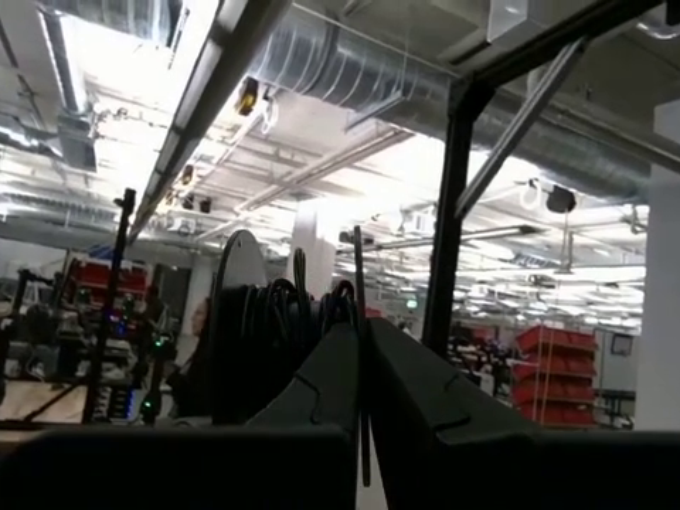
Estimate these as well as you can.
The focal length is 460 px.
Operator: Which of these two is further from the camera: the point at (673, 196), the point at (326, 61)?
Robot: point at (673, 196)
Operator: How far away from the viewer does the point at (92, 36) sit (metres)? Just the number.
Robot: 3.0
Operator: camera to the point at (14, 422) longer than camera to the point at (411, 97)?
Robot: No
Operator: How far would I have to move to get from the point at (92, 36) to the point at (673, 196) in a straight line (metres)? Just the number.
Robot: 4.2
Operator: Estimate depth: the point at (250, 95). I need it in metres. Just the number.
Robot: 3.3
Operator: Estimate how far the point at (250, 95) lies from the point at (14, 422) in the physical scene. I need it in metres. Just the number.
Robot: 2.5
